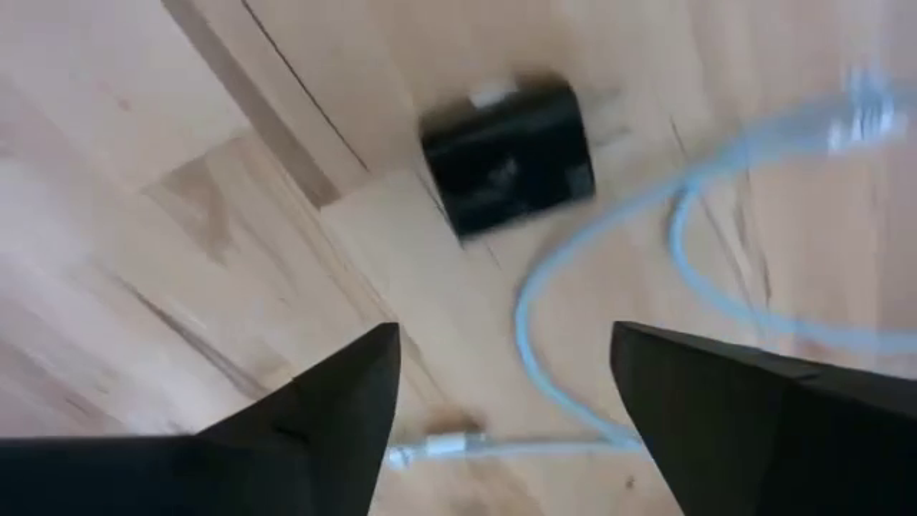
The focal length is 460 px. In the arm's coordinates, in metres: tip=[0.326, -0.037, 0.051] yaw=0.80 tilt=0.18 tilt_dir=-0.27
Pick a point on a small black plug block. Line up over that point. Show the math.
Small black plug block: pixel (509, 155)
Where the gripper would land: (480, 244)
Offset right in the picture ≈ 0.005 m
Offset up in the picture ≈ 0.032 m
Picture right, in the arm's axes = (cos(yaw), sin(yaw)) = (cos(0.80), sin(0.80)) = (0.697, 0.717)
Picture up, in the arm's axes = (-sin(yaw), cos(yaw)) = (-0.717, 0.697)
Move = offset right × picture right + offset up × picture up = 0.005 × (0.697, 0.717) + 0.032 × (-0.717, 0.697) = (-0.019, 0.026) m
Goal = tip + move = (0.326, -0.037) + (-0.019, 0.026) = (0.307, -0.011) m
Length of the move = √((-0.019)² + 0.026²) = 0.032 m
Lined up to begin with (within 0.02 m)? 0.032 ≥ 0.02, so no
